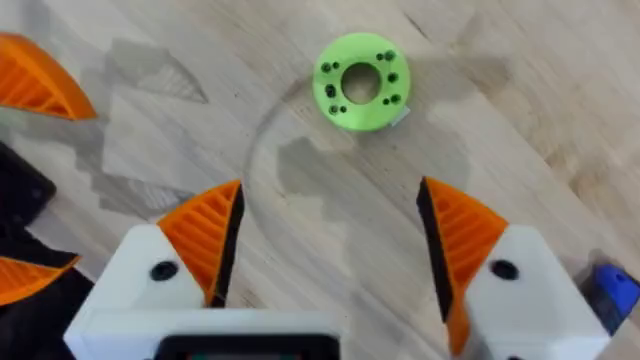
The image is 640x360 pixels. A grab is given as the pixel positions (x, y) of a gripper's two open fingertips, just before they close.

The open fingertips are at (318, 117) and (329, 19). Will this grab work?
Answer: No

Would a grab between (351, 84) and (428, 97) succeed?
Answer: Yes

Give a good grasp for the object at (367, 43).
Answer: [[320, 117], [412, 95]]

